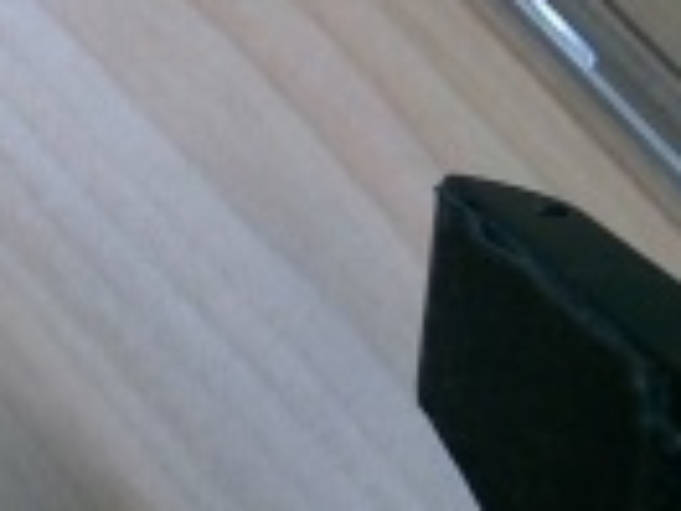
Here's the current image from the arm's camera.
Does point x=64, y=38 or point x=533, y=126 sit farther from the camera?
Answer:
point x=533, y=126
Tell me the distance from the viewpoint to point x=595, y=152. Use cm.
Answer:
~18.9 cm
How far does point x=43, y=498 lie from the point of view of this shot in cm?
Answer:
~13.7 cm
